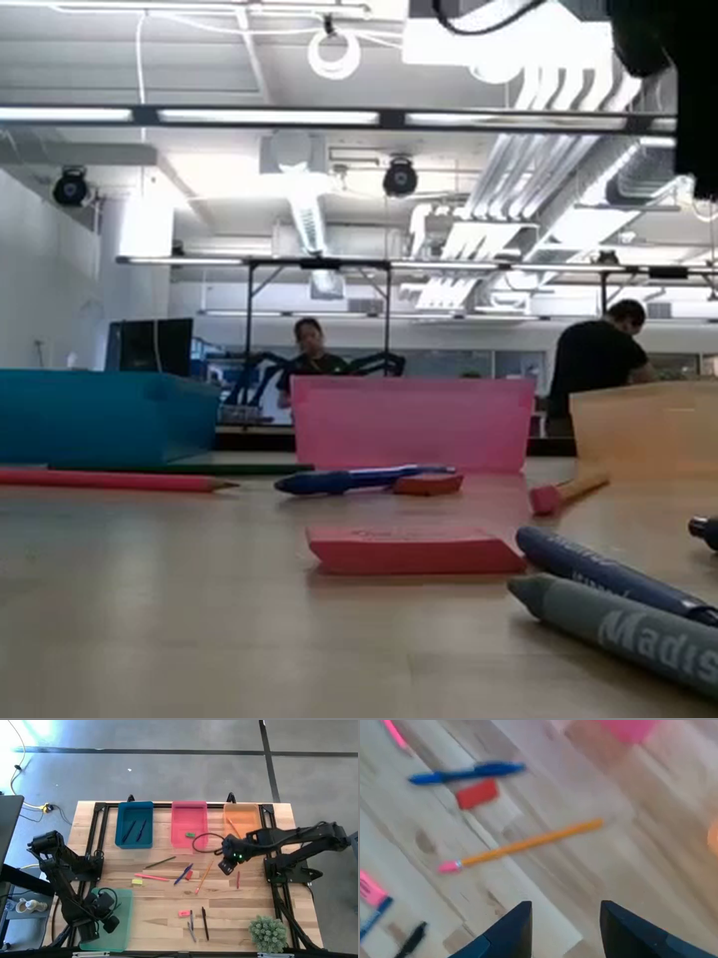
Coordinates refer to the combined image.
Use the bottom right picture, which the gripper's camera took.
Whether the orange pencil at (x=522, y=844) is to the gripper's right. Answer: nope
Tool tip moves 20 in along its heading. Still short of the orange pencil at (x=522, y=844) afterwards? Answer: nope
